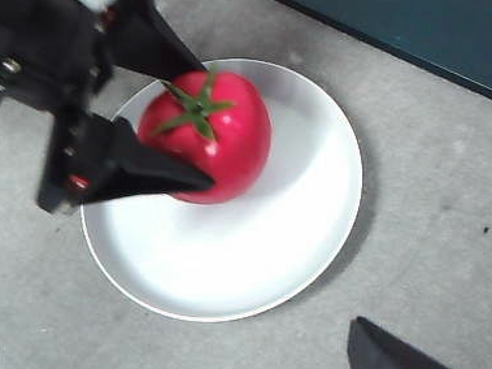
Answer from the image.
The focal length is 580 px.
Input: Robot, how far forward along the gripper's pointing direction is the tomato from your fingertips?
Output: Around 20.8 centimetres
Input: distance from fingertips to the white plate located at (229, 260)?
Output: Around 25.1 centimetres
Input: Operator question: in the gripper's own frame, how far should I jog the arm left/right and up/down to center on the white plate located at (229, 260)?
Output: Right by 3.6 centimetres / down by 10.0 centimetres
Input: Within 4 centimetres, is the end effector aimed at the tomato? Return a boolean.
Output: True
